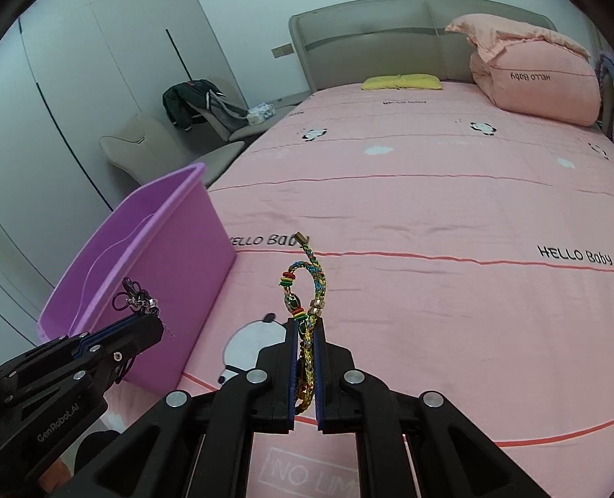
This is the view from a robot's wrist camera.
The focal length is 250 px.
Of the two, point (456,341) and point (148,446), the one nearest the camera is point (148,446).
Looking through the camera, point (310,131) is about 0.880 meters away.
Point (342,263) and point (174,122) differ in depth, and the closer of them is point (342,263).
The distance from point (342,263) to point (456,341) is 0.198 meters.
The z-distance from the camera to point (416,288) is 0.306 meters.
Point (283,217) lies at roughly 0.507 meters from the camera.
